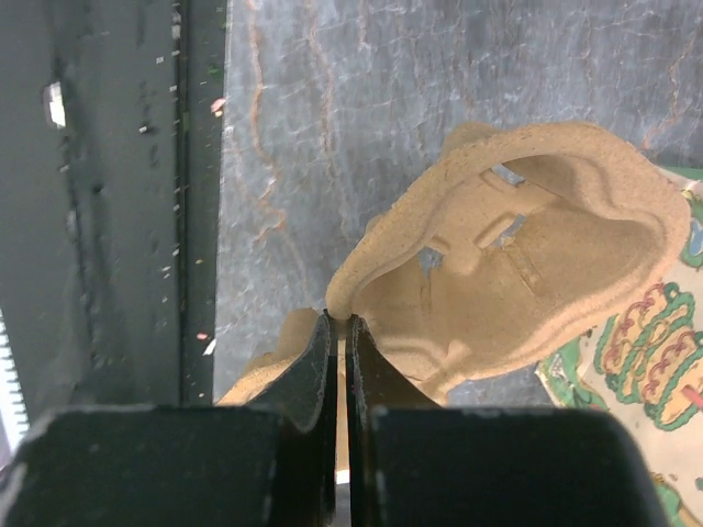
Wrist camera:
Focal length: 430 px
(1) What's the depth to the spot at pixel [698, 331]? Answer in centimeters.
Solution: 25.6 centimeters
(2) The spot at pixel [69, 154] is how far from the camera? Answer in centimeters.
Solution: 24.6 centimeters
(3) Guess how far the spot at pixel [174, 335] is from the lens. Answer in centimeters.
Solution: 32.1 centimeters
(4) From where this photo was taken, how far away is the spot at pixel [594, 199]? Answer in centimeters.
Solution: 12.1 centimeters
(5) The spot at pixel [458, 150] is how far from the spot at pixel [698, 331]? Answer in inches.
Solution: 9.8 inches
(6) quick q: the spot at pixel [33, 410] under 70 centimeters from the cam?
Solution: yes
